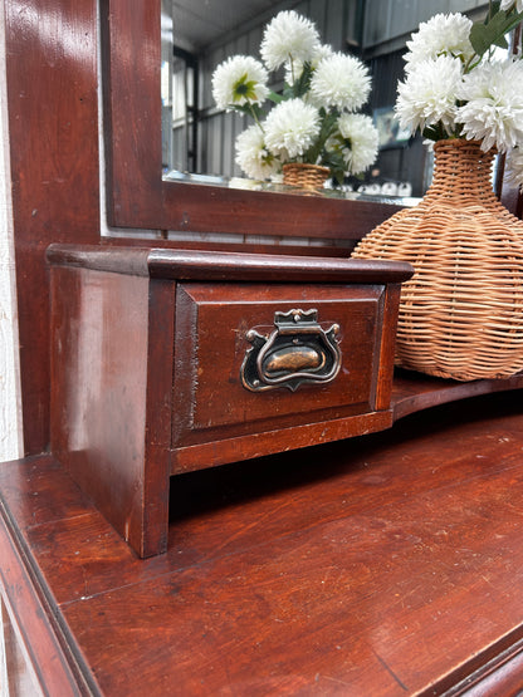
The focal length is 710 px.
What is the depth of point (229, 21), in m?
0.850
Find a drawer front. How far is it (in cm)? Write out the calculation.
Position in the image: (255, 325)
Endpoints: (175, 376), (379, 333)
Size in pixels = √((379 - 175)² + (376 - 333)²) = 208 px
Real size ≈ 17.7 cm
Depth = focal length × real size / size in pixels = 710 × 17.7 / 208 = 60.4 cm
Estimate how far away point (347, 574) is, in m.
0.560
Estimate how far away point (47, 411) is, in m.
0.734
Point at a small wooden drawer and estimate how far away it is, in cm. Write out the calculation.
Position in the image: (209, 366)
Endpoints: (53, 406), (395, 318)
Size in pixels = √((395 - 53)² + (406 - 318)²) = 353 px
Real size ≈ 29.8 cm
Depth = focal length × real size / size in pixels = 710 × 29.8 / 353 = 59.9 cm
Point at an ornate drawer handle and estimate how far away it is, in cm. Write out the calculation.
Position in the image: (292, 353)
Endpoints: (242, 371), (336, 338)
Size in pixels = √((336 - 242)² + (371 - 338)²) = 100 px
Real size ≈ 8.6 cm
Depth = focal length × real size / size in pixels = 710 × 8.6 / 100 = 61.1 cm
